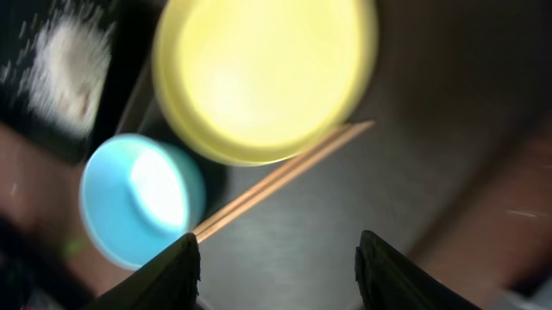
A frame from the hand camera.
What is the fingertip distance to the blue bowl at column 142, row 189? Around 10 in
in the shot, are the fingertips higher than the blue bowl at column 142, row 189 No
